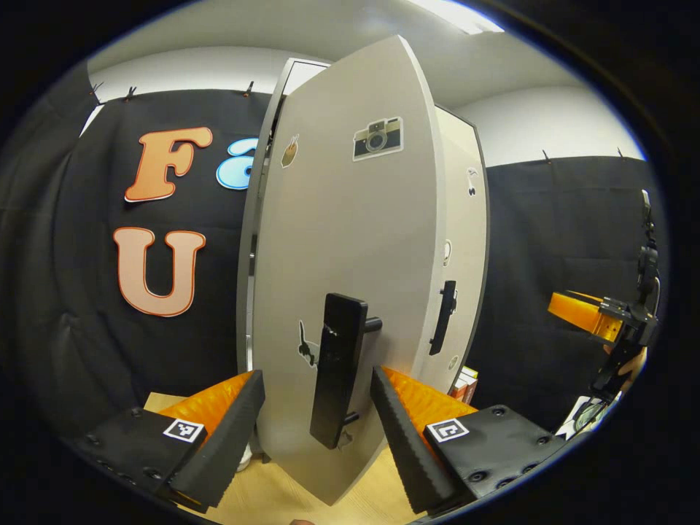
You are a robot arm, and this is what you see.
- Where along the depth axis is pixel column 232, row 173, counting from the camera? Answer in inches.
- 23.4 inches.
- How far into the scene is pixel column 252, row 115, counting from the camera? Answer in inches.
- 24.1 inches.
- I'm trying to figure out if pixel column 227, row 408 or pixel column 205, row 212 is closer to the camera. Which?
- Pixel column 227, row 408.
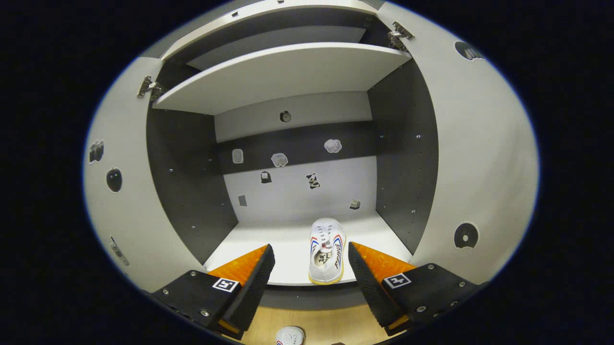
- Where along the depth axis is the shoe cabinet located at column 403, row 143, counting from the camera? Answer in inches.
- 11.0 inches.
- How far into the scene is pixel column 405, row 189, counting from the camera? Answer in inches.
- 11.7 inches.
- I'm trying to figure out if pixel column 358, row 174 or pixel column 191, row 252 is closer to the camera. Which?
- Pixel column 191, row 252.
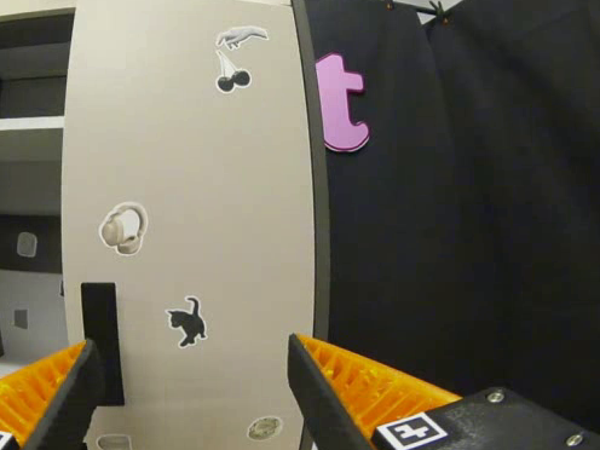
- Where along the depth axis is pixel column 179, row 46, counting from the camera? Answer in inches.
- 14.0 inches.
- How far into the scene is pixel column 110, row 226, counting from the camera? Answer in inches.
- 13.2 inches.
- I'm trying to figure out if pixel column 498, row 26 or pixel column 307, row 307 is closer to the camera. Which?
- Pixel column 307, row 307.
